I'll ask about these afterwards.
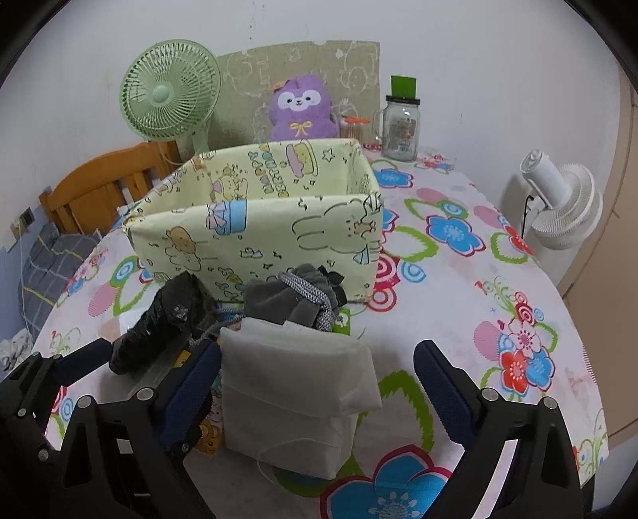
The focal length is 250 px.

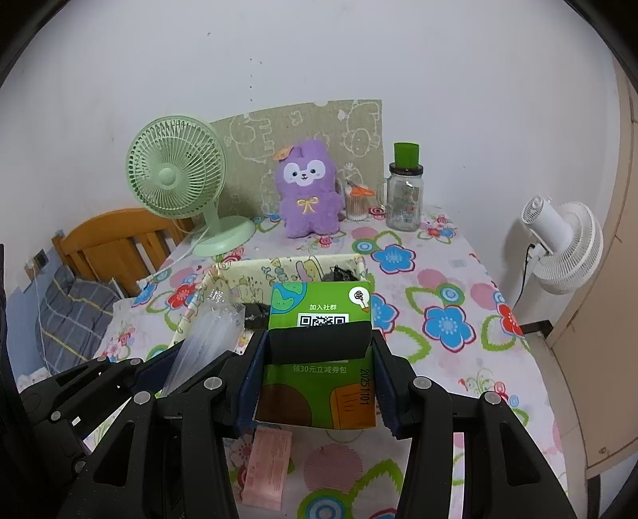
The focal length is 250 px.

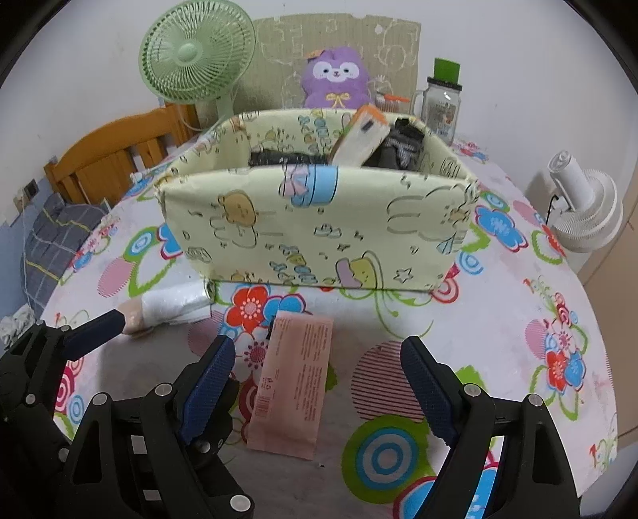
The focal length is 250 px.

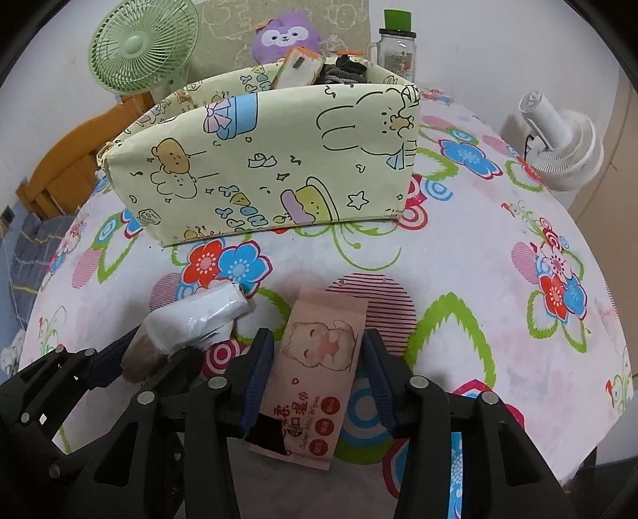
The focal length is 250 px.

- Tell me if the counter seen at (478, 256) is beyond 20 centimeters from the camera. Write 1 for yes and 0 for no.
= 0
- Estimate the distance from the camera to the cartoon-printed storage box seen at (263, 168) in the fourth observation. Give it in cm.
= 12
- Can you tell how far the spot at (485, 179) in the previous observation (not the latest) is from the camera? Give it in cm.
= 32
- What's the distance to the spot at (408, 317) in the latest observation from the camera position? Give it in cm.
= 13
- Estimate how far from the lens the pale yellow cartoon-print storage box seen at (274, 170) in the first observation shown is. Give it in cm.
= 26
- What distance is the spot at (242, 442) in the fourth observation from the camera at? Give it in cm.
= 10
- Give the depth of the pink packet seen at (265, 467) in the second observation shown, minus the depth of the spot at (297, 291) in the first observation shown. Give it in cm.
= 4
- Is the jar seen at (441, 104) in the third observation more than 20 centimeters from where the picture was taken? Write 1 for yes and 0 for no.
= 1
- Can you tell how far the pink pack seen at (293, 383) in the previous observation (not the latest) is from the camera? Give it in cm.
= 13
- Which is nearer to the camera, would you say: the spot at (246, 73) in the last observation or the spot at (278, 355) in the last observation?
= spot at (278, 355) in the last observation
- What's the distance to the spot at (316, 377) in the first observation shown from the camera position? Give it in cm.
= 10
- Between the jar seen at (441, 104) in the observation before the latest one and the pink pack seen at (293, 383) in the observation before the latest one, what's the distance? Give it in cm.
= 50
